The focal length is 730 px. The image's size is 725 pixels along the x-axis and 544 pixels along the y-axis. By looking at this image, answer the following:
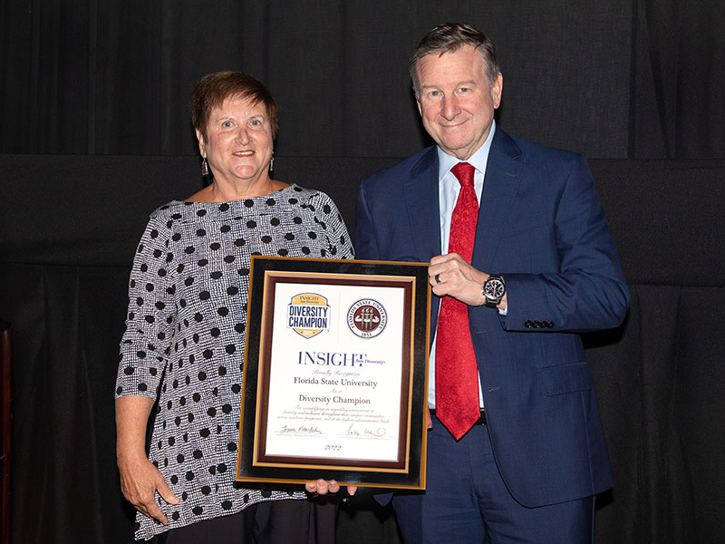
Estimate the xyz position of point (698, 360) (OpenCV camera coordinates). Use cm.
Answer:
(109, 29, 239)

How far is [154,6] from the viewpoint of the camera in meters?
2.86

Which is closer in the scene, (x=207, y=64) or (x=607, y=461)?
(x=607, y=461)

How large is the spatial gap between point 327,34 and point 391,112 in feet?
1.28

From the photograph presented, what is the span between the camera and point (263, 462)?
153 cm

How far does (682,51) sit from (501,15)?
648mm

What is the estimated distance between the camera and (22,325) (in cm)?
267

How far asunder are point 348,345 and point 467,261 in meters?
0.33

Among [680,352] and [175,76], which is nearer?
[680,352]

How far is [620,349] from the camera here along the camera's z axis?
2.48 meters

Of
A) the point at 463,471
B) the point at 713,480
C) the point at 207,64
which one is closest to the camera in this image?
the point at 463,471

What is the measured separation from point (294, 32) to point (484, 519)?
6.36 ft

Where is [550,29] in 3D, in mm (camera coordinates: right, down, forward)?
(687, -886, 2670)

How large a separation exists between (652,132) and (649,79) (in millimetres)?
191

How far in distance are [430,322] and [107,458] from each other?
5.27ft

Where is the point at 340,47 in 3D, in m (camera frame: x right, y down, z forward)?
(-0.09, -0.86, 2.77)

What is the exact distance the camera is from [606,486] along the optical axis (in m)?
1.67

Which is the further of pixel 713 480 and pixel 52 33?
pixel 52 33

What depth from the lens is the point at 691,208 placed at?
7.64 feet

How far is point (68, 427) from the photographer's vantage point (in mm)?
2665

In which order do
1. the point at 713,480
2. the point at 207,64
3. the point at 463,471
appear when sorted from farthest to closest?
the point at 207,64 > the point at 713,480 > the point at 463,471

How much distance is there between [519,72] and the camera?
269 centimetres

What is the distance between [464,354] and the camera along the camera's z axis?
1.63 m
